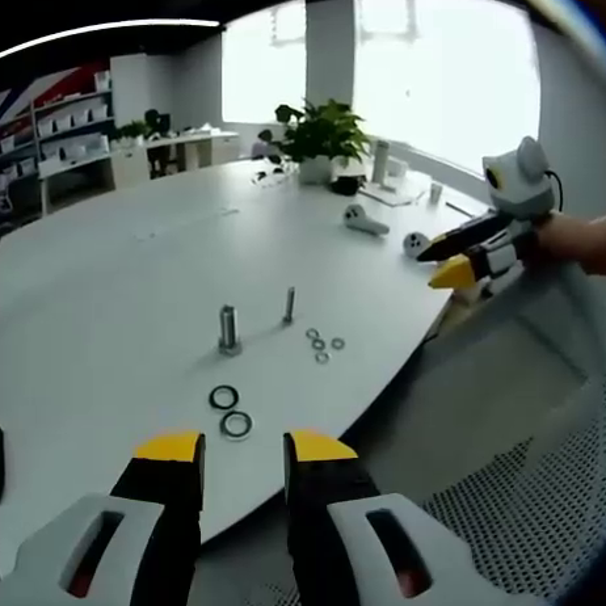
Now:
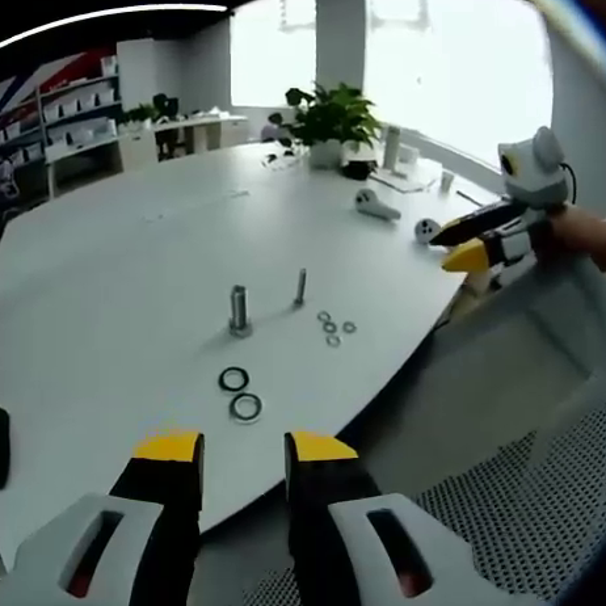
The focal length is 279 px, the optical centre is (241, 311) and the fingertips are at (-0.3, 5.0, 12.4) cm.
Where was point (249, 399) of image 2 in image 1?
[239, 417]
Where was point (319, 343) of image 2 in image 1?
[308, 360]
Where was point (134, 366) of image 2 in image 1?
[126, 384]
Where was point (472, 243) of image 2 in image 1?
[458, 259]
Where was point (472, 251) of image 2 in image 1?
[458, 267]
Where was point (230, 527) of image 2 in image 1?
[227, 540]
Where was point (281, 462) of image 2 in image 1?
[280, 463]
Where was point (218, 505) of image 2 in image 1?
[215, 515]
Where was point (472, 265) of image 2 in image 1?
[458, 281]
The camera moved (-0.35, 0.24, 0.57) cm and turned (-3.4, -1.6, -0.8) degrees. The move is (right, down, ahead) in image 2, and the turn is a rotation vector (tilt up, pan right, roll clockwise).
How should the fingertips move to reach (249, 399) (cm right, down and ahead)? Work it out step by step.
In image 1: (239, 417)
Lens distortion: small
Without the rotation = (239, 417) rotated by (3.4, 1.6, 0.8) degrees = (245, 398)
Parallax in x = 245 − 249 = -4 px, too small to triangulate
Depth by eye ≈ 29.3 cm
Right of the camera ≈ 0.9 cm
Down from the camera ≈ 9.7 cm
From the fingertips = (right, down, depth) − fingertips = (0.9, 9.7, 29.3) − (-0.3, 5.0, 12.4) = (1.2, 4.7, 16.9) cm
Would the fingertips close on that exact spot? no
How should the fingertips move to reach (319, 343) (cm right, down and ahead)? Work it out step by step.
In image 1: (308, 360)
Lens distortion: small
Without the rotation = (308, 360) rotated by (3.4, 1.6, 0.8) degrees = (315, 344)
Parallax in x = 315 − 319 = -4 px, too small to triangulate
Depth by eye ≈ 34.7 cm
Right of the camera ≈ 10.1 cm
Down from the camera ≈ 4.1 cm
From the fingertips = (right, down, depth) − fingertips = (10.1, 4.1, 34.7) − (-0.3, 5.0, 12.4) = (10.4, -0.9, 22.3) cm
Would the fingertips close on that exact spot? no
